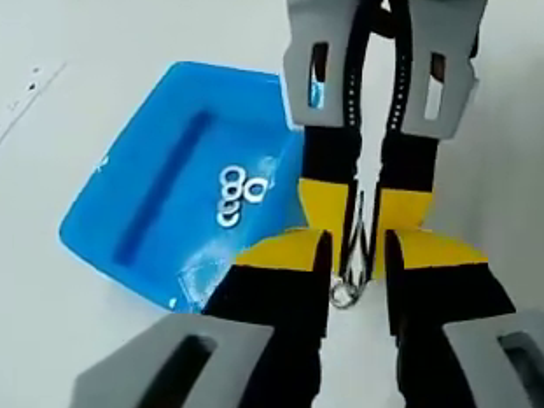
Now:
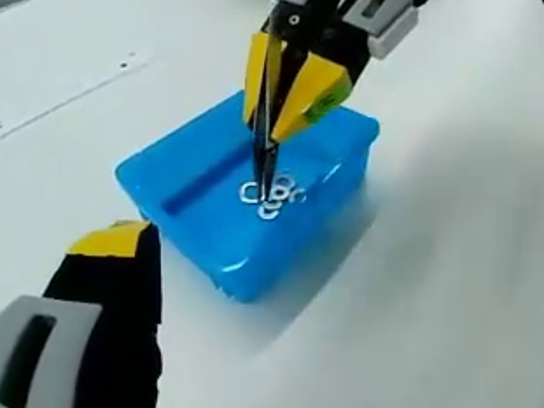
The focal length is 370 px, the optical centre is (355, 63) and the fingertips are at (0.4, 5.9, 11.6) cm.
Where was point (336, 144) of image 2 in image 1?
[273, 113]
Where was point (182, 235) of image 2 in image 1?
[141, 279]
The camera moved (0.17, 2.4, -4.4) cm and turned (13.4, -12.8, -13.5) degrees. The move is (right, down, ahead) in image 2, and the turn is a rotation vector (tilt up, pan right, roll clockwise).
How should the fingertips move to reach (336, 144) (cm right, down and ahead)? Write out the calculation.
Match in image 1: (273, 113)
Lens distortion: small
Without the rotation = (273, 113) rotated by (-13.4, 12.8, 13.5) degrees = (334, 191)
Shift in y = 191 - 144 = 47 px
Pixels from centre = 191 - 63 = 128 px
Depth = (focal length · move down - pixels from centre · move ahead) / shift = (370 · 2.4 - 128 · (-4.4)) / 47 = (888 - (-563.2)) / 47 = 1451.2 / 47 = 30.9 cm
Right of the camera = (x - centre x) · depth / focal length = (336 - 355) · 30.9 / 370 = -1.6 cm
Down from the camera = (y - centre y) · depth / focal length = (144 - 63) · 30.9 / 370 = 6.8 cm
Offset = (right, down, depth) - fingertips = (-1.6, 6.8, 30.9) - (0.4, 5.9, 11.6) = (-2.0, 0.9, 19.3) cm
Is that point where the fingertips would close? no
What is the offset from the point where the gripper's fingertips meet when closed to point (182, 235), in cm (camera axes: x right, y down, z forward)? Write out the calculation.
Match in image 1: (141, 279)
Lens distortion: too large to triangulate
Estimated depth ≈ 17.3 cm
Right of the camera ≈ -9.6 cm
Down from the camera ≈ 9.5 cm
Offset = (right, down, depth) - fingertips = (-9.6, 9.5, 17.3) - (0.4, 5.9, 11.6) = (-10.0, 3.6, 5.7) cm
Is that point where the fingertips would close? no
